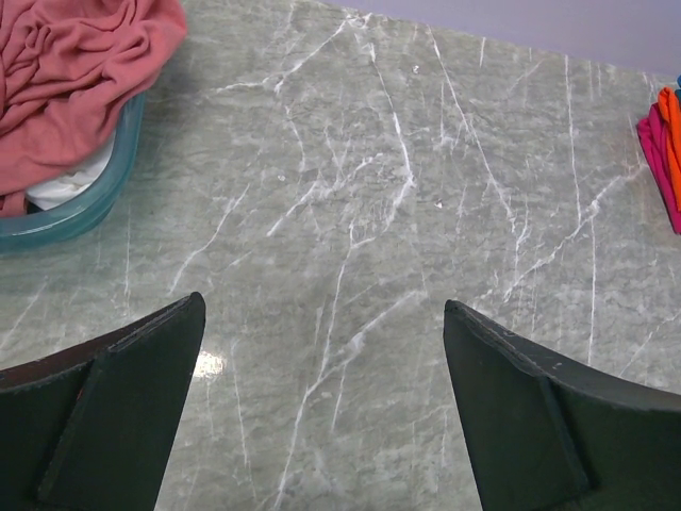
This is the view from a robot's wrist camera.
The dark pink cloth at <79, 58> is positioned to the gripper's left.
To be level with the dark pink cloth at <79, 58>, the gripper must still advance 0.24 meters.
